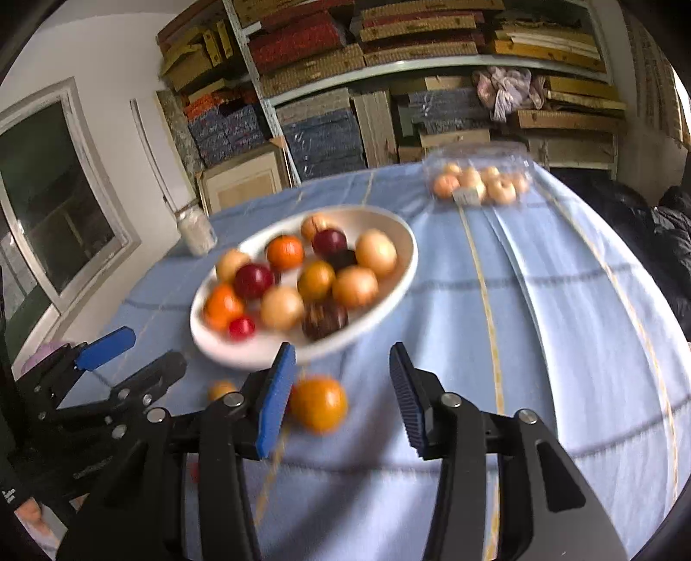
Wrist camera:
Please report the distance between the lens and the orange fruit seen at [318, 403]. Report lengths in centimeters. 15.1
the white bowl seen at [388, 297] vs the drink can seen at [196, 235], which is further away drink can
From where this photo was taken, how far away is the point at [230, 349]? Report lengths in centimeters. 22.6
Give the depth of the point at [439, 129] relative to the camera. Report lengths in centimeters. 101.9
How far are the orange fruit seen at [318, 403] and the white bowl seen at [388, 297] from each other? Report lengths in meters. 0.091
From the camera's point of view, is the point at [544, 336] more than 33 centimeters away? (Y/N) N
